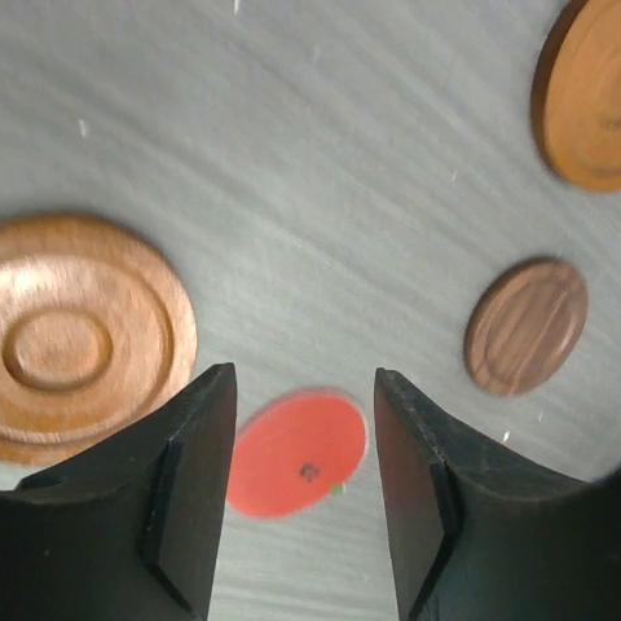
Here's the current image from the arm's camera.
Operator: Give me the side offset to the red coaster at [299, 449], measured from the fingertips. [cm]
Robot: 0.4cm to the left.
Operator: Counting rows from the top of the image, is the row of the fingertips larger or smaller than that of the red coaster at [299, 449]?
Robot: Smaller.
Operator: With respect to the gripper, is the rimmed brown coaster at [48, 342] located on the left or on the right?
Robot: Left.
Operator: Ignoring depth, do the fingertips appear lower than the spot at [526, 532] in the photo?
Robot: No.
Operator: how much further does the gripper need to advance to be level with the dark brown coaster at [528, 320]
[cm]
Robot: Around 12.5cm.
